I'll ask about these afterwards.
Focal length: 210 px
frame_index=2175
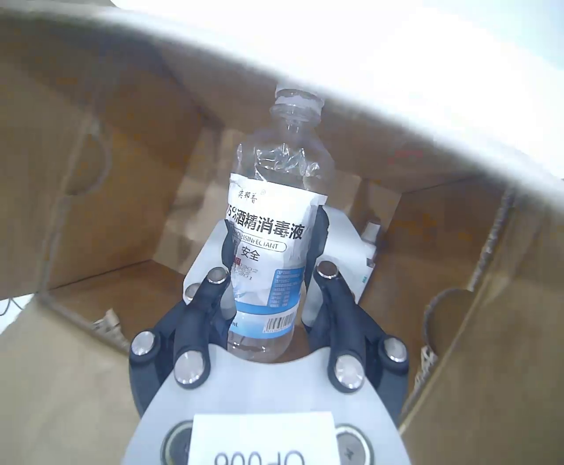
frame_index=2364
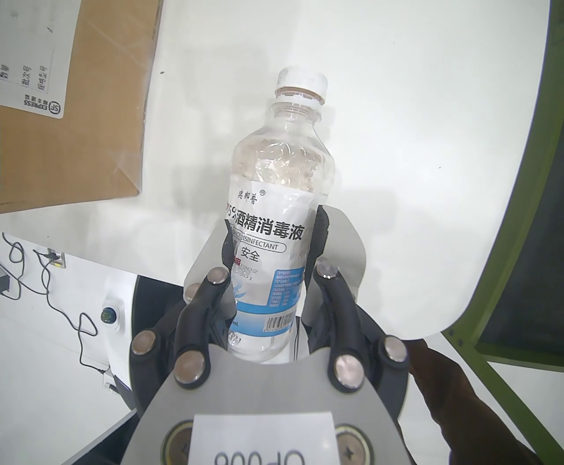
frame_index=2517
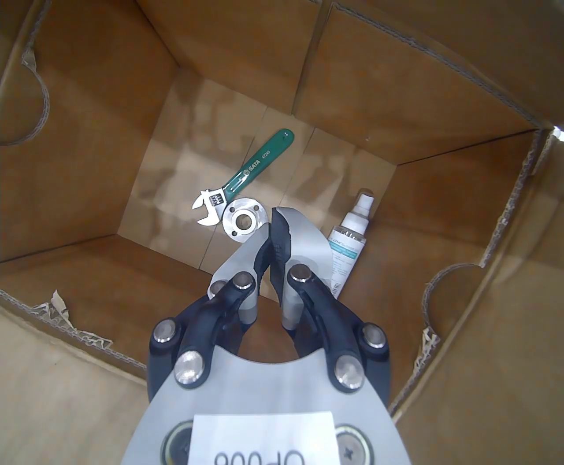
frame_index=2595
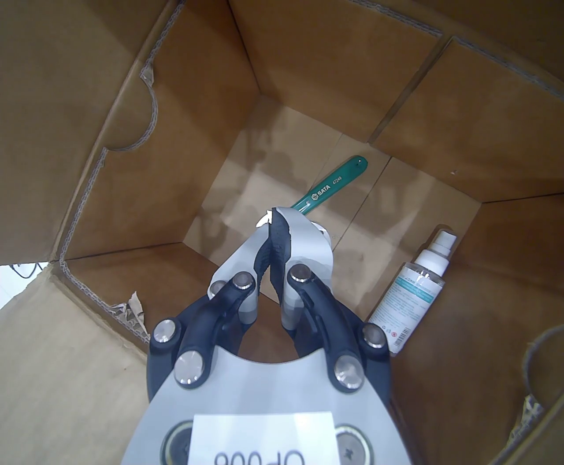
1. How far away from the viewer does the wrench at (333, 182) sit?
Approx. 9.5 inches
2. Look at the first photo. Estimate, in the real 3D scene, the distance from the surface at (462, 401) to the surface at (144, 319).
Approx. 9.5 inches
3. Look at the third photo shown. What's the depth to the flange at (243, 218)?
Approx. 10.4 inches
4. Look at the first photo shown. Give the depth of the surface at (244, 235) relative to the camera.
Approx. 4.5 inches
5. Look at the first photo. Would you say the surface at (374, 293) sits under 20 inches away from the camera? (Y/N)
Y
